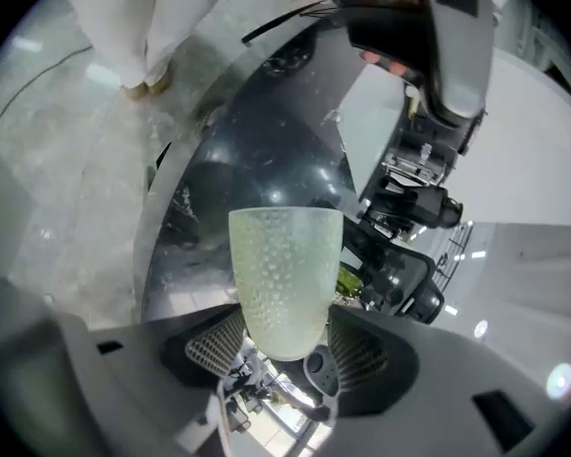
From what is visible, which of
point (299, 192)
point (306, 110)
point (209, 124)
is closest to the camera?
point (209, 124)

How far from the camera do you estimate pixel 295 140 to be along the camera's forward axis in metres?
0.176

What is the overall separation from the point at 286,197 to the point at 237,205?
75mm

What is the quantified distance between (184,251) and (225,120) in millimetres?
139

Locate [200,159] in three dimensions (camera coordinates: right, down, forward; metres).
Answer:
(-0.076, -0.062, 0.115)

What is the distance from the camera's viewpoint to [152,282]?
128mm

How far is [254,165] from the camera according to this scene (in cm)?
15.6

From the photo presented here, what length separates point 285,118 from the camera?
151 mm

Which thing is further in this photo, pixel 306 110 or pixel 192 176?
pixel 306 110

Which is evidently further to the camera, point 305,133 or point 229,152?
point 305,133

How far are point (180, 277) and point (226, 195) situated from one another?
11.4 centimetres

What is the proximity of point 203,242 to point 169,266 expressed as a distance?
0.047m

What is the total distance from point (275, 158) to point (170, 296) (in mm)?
216

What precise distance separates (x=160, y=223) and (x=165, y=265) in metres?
0.050

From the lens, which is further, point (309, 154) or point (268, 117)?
point (309, 154)

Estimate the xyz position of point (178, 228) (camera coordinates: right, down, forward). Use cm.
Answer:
(-10.6, 0.0, 12.9)

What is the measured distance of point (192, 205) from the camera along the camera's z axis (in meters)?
0.129

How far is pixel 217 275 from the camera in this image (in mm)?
190

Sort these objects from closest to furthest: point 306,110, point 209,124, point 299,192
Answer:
point 209,124 → point 306,110 → point 299,192

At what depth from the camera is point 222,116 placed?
11.0cm

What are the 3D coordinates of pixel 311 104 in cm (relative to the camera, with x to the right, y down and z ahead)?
(3.4, -16.2, 16.0)

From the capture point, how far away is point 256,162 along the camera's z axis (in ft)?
0.510

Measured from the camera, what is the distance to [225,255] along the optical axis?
0.184 meters
